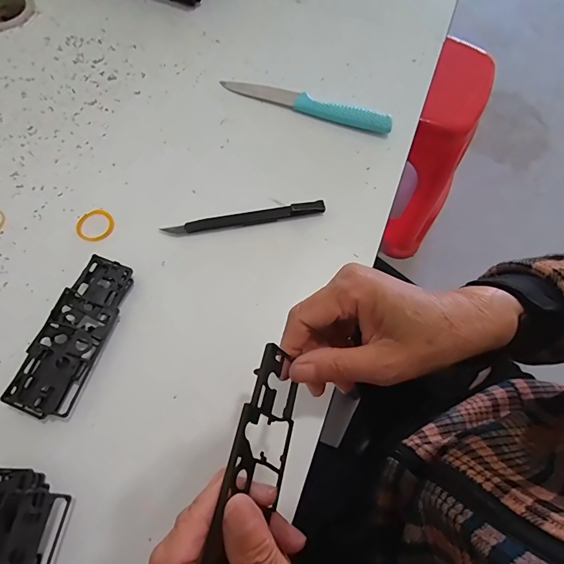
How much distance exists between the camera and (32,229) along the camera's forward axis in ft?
1.115

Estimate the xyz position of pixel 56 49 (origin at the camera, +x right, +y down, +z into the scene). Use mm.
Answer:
(-251, -259, 421)

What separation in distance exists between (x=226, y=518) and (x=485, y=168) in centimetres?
151.5

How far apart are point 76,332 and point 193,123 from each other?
0.765ft

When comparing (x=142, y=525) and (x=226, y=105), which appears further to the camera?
(x=226, y=105)

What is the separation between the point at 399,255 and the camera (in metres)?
1.203

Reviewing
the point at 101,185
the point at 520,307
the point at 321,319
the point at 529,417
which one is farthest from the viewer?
the point at 101,185

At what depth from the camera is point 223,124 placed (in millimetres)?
389

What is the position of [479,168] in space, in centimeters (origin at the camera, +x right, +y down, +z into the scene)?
(71.8, -41.2, 137.5)

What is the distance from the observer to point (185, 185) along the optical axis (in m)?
0.362

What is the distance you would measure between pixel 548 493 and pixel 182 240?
320 millimetres

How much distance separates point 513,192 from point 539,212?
5.36 inches

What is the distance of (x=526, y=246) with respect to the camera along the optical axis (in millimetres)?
1461

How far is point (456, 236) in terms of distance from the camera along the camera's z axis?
1471 millimetres

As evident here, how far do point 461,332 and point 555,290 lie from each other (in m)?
0.089

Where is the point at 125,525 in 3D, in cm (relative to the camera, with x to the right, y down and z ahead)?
(-10.7, 16.7, 25.9)

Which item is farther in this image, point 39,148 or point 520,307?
point 39,148

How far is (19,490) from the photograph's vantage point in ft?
0.794

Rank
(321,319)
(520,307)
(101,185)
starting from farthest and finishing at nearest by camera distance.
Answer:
(101,185)
(520,307)
(321,319)

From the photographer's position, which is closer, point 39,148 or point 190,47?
point 39,148

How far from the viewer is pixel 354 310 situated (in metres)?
0.217

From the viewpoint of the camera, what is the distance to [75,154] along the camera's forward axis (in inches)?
14.61

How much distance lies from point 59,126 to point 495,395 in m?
0.529
